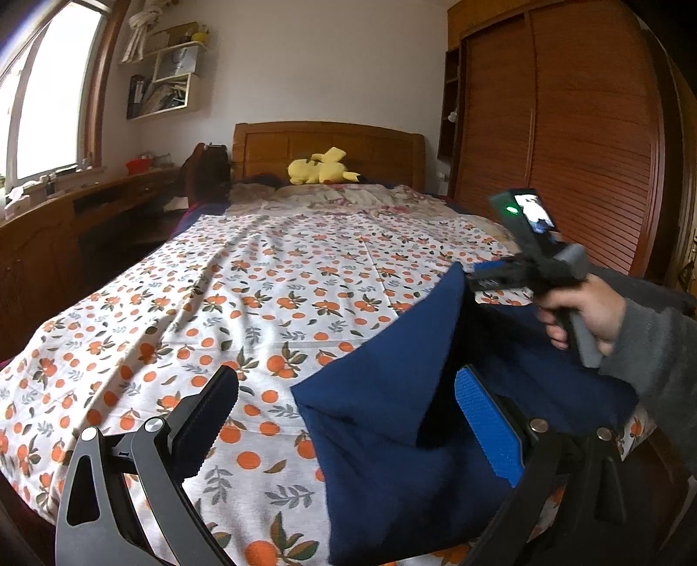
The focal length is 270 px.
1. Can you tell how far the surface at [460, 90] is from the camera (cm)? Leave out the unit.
136.3
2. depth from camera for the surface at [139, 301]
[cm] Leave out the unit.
42.3
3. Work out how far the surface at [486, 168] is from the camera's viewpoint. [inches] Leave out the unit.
53.0
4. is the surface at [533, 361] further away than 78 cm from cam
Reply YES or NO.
NO.
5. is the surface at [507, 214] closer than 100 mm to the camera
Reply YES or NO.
NO.
